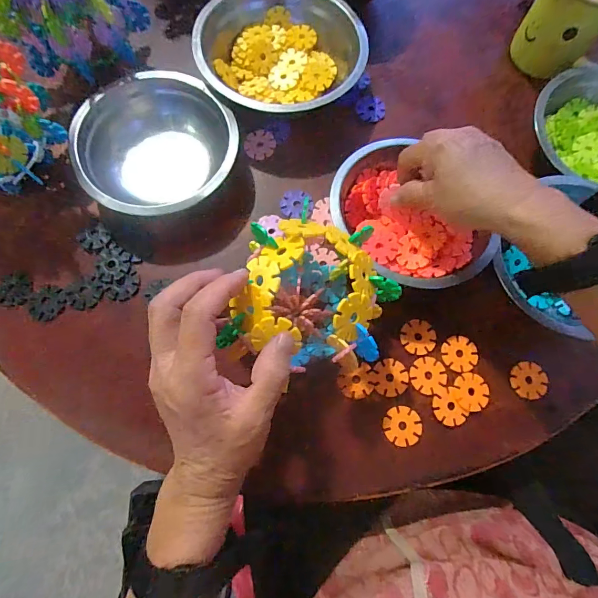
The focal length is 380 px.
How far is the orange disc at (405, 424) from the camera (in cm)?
31.9
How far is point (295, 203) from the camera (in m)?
0.370
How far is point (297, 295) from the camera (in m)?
0.248
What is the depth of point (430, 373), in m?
0.331
